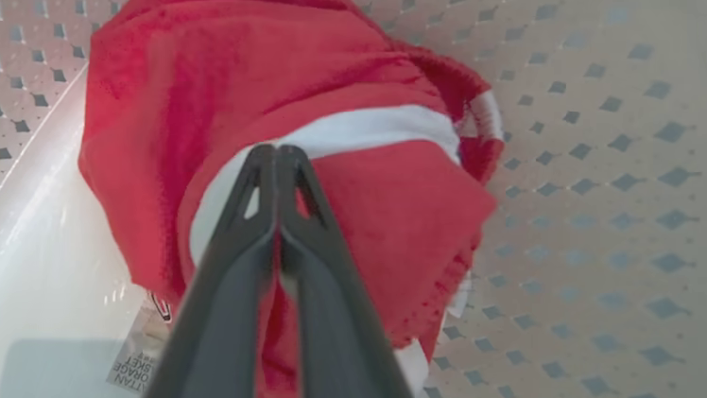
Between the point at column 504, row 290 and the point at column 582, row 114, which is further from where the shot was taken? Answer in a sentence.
That would be the point at column 504, row 290.
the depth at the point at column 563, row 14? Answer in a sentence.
The point at column 563, row 14 sits about 161 mm away.
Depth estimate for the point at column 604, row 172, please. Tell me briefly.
Roughly 179 mm.
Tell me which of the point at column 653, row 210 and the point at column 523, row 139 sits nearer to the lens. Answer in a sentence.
The point at column 653, row 210 is closer.
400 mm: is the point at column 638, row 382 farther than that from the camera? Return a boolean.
False
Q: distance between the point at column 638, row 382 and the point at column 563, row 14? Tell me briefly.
Estimated: 114 mm.
